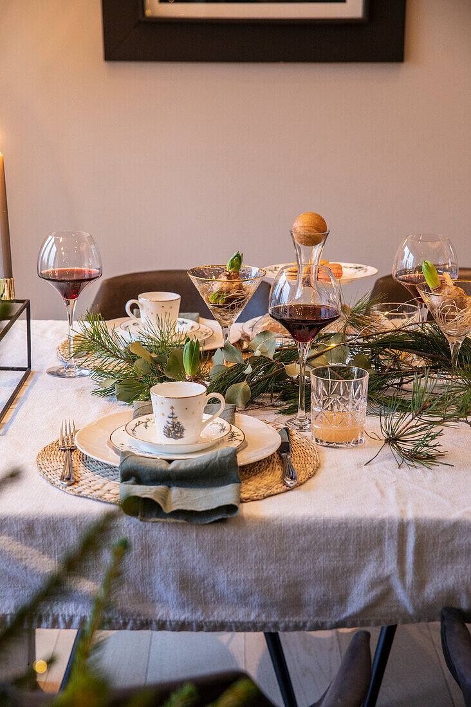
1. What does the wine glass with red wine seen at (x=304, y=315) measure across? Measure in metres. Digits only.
0.10
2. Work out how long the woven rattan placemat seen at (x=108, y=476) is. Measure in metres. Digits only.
0.36
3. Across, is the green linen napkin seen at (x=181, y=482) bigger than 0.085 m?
yes
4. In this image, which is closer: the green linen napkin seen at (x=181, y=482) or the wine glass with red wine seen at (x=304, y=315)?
green linen napkin
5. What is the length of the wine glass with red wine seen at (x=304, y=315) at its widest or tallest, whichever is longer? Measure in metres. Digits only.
0.25
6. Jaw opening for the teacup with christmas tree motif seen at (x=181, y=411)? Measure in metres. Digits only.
0.09
